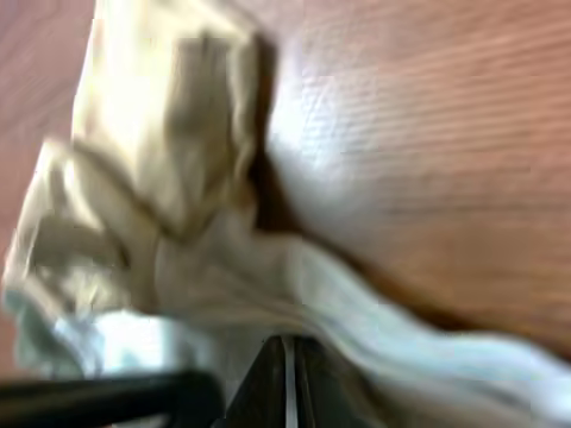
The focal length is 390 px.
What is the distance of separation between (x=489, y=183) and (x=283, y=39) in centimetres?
6.1

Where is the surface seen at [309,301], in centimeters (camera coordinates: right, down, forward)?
(0.6, 2.2, 9.9)

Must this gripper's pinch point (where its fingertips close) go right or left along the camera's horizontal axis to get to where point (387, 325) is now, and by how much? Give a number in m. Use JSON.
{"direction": "right", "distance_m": 0.020}

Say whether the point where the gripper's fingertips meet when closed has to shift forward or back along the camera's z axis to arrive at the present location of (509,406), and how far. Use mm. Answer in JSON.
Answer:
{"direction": "back", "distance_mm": 20}

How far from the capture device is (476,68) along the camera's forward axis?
72 mm

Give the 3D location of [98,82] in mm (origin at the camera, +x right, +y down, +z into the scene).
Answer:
(-67, -47, 140)

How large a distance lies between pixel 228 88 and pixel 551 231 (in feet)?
0.28

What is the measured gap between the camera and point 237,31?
104mm

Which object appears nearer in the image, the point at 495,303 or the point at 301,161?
the point at 495,303

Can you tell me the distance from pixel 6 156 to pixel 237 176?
0.18 m

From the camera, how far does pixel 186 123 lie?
0.11 m

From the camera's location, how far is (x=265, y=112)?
0.10 meters

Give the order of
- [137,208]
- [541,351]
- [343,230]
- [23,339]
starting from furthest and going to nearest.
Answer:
[23,339] → [137,208] → [343,230] → [541,351]

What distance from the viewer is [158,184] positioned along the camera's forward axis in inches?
4.59

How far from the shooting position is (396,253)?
87 millimetres

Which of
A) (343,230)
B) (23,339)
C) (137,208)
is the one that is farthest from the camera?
(23,339)

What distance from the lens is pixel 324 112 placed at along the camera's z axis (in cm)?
9.4

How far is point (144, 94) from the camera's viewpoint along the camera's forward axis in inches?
4.77

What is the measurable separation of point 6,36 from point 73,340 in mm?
156

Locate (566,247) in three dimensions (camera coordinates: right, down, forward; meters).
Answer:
(0.051, 0.006, 0.067)

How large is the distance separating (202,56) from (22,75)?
14.2cm

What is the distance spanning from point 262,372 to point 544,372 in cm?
5.3

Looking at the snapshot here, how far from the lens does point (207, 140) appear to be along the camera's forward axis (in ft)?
0.36

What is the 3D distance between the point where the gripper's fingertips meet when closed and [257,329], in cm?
1.9

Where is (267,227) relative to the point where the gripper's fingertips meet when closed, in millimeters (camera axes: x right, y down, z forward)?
(-8, -31, 15)

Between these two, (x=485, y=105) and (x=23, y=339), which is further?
(x=23, y=339)

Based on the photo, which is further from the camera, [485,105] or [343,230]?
[343,230]
